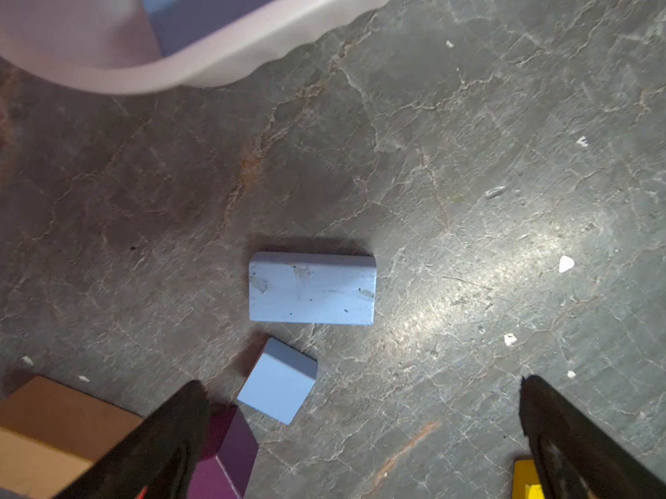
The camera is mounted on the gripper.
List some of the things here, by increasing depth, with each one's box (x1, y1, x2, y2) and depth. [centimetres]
light blue block: [249, 252, 377, 326]; 15.1 cm
purple block: [187, 406, 258, 499]; 15.1 cm
light blue block: [238, 338, 318, 425]; 16.0 cm

